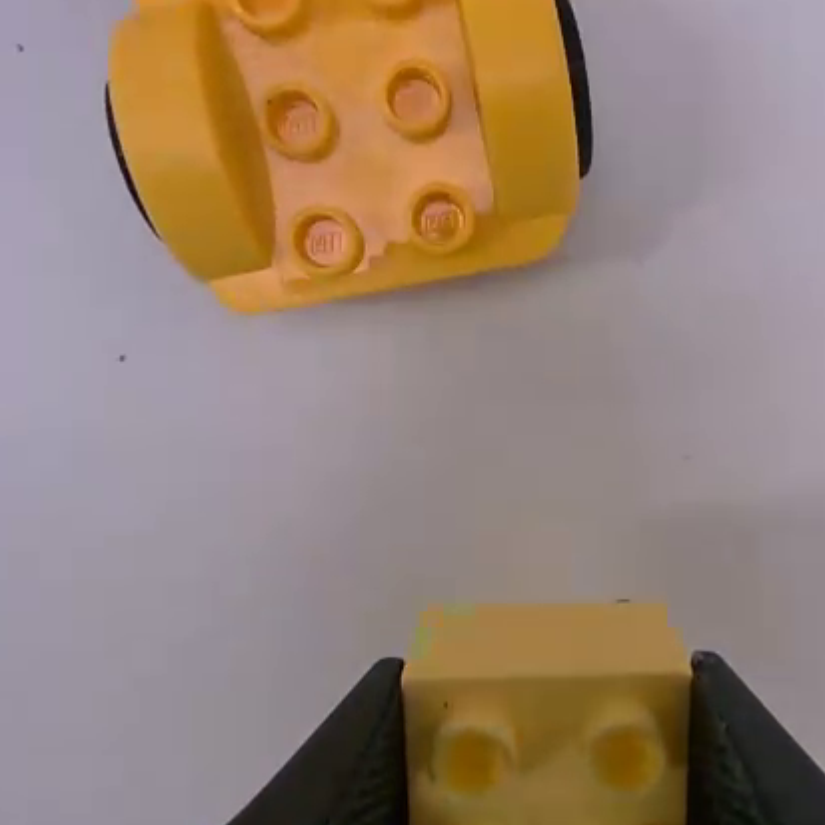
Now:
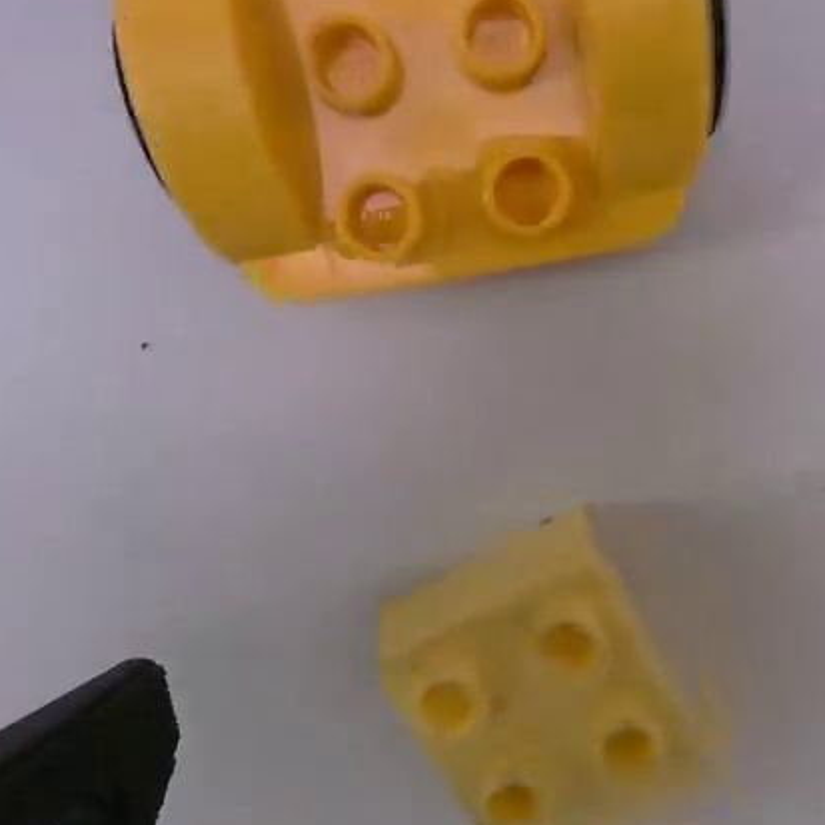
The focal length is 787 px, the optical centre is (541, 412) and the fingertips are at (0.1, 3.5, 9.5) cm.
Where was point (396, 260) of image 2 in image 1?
[336, 277]
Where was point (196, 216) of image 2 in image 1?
[177, 249]
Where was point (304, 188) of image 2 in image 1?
[261, 220]
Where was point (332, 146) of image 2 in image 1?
[283, 185]
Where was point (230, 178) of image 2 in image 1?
[202, 213]
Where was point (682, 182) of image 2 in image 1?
[562, 211]
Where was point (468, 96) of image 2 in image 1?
[392, 145]
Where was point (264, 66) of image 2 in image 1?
[228, 128]
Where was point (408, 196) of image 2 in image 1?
[346, 224]
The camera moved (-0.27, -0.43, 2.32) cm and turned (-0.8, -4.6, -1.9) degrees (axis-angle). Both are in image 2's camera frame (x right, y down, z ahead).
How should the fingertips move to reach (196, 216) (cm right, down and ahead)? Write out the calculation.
Match in image 1: (177, 249)
Lens distortion: small
With the camera's turn undone = (177, 249) rotated by (0.8, 4.6, 1.9) degrees = (256, 232)
Shift in x = 256 - 196 = 60 px
Pixels from centre = 256 - 541 = -285 px
Depth = (focal length * move right - pixels from centre * move ahead) / shift = (787 * (-0.27) - (-285) * 2.32) / 60 = (-212.49 - (-661.2)) / 60 = 448.71 / 60 = 7.5 cm
Right of the camera = (x - centre x) * depth / focal length = (196 - 541) * 7.5 / 787 = -3.3 cm
Down from the camera = (y - centre y) * depth / focal length = (216 - 412) * 7.5 / 787 = -1.9 cm
From the fingertips = (right, down, depth) - fingertips = (-3.3, -1.9, 7.5) - (0.1, 3.5, 9.5) = (-3.4, -5.4, -2.0) cm
Between the fingers? no
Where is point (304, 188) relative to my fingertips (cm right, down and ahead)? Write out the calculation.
Match in image 1: (261, 220)
Lens distortion: small
With the camera's turn undone = (261, 220) rotated by (0.8, 4.6, 1.9) degrees = (336, 205)
Shift in x = 336 - 304 = 32 px
Pixels from centre = 336 - 541 = -205 px
Depth = (focal length * move right - pixels from centre * move ahead) / shift = (787 * (-0.27) - (-205) * 2.32) / 32 = (-212.49 - (-475.6)) / 32 = 263.11 / 32 = 8.2 cm
Right of the camera = (x - centre x) * depth / focal length = (304 - 541) * 8.2 / 787 = -2.5 cm
Down from the camera = (y - centre y) * depth / focal length = (188 - 412) * 8.2 / 787 = -2.3 cm
From the fingertips = (right, down, depth) - fingertips = (-2.5, -2.3, 8.2) - (0.1, 3.5, 9.5) = (-2.6, -5.8, -1.3) cm
Between the fingers? no
